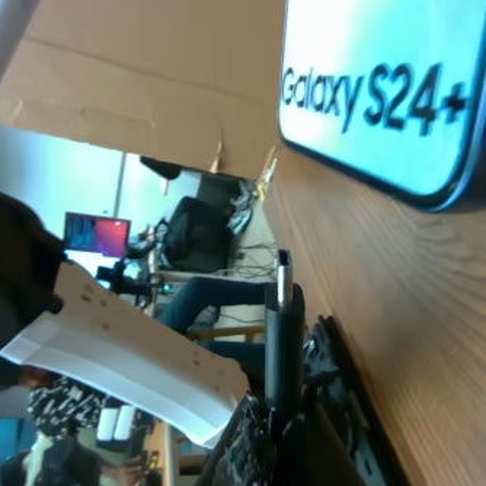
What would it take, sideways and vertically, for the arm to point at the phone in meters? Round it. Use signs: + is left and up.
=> [-0.02, 0.07]
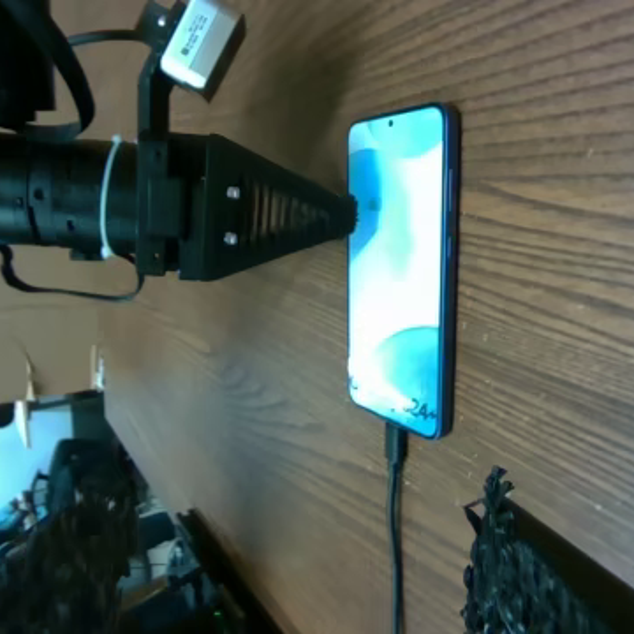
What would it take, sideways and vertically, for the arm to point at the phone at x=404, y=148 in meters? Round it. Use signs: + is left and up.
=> [-0.05, 0.03]
